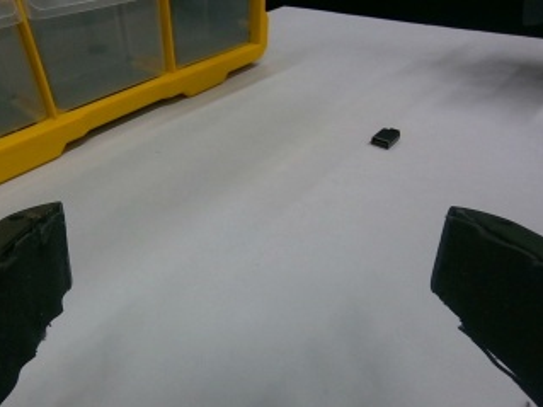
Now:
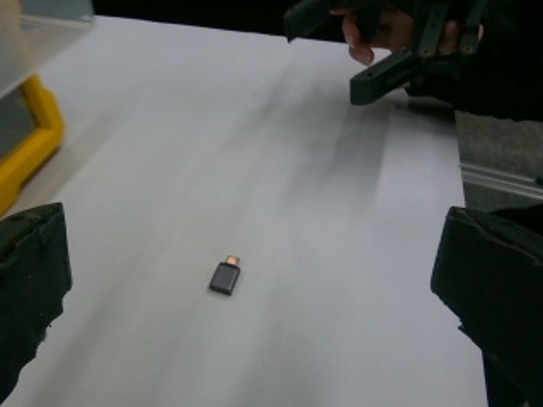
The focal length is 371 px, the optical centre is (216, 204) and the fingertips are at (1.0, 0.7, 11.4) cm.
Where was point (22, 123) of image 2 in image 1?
[241, 33]
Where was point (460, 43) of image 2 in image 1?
out of view
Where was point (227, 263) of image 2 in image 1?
[389, 129]
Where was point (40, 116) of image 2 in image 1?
[253, 33]
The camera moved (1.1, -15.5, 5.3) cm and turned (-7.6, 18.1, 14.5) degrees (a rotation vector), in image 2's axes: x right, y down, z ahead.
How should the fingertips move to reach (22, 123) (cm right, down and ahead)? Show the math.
In image 1: (241, 33)
Lens distortion: small
With the camera's turn undone = (241, 33) rotated by (7.6, -18.1, -14.5) degrees = (63, -27)
Shift in y = -27 - 123 = -150 px
Pixels from centre = -27 - 204 = -231 px
Depth = (focal length * move down - pixels from centre * move ahead) / shift = (371 * (-15.5) - (-231) * 5.3) / (-150) = (-5750.5 - (-1224.3)) / (-150) = -4526.2 / (-150) = 30.2 cm
Right of the camera: about -15.9 cm
Down from the camera: about -6.7 cm
Offset = (right, down, depth) - fingertips = (-15.9, -6.7, 30.2) - (1.0, 0.7, 11.4) = (-16.9, -7.4, 18.8) cm
If I closed now, would that point be between the fingertips? no
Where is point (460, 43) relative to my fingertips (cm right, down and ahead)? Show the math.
In image 1: out of view, so can't triangulate
Depth: about 23.0 cm
Right of the camera: about 15.3 cm
Down from the camera: about -10.1 cm
Offset = (right, down, depth) - fingertips = (15.3, -10.1, 23.0) - (1.0, 0.7, 11.4) = (14.3, -10.8, 11.6) cm
If I closed now, would that point be between the fingertips? no
